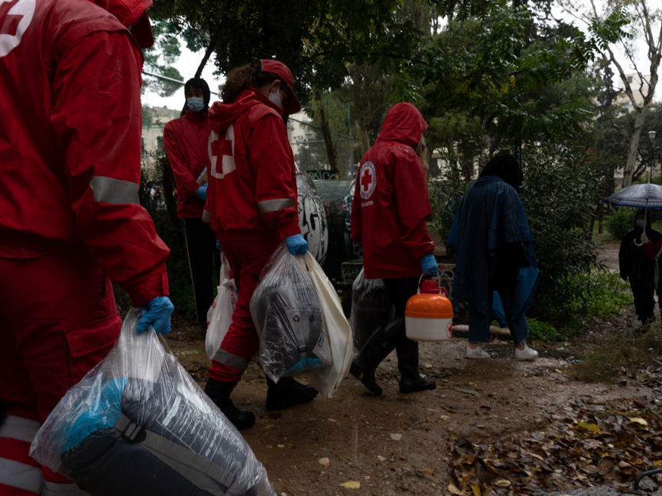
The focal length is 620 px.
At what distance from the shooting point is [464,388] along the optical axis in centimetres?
469

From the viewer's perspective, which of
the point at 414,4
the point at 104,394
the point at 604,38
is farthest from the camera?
the point at 414,4

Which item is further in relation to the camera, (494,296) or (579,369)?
(494,296)

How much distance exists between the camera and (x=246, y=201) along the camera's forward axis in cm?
344

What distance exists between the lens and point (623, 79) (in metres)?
24.8

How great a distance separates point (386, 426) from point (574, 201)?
5.06m

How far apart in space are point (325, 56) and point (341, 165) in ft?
26.9

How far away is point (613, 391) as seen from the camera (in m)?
4.74

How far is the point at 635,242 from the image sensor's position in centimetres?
781

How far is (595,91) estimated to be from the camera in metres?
26.0

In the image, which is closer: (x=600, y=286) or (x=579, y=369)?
(x=579, y=369)

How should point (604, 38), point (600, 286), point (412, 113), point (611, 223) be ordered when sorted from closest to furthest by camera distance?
point (412, 113) < point (604, 38) < point (600, 286) < point (611, 223)

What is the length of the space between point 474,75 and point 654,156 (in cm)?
3652

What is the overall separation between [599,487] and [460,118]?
1795cm

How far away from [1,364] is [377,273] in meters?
2.66

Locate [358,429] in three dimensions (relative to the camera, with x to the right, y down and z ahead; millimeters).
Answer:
(166, 1079, 3668)

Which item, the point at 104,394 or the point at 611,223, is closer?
the point at 104,394

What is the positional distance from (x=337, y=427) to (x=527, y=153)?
214 inches

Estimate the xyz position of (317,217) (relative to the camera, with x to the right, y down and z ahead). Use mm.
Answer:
(-136, -307, 6183)

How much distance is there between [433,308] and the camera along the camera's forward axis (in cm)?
379

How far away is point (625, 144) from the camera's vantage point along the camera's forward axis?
123 feet

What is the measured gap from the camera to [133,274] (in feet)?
5.82

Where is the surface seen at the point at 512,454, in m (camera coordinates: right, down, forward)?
(1.02, 1.16, 3.47)
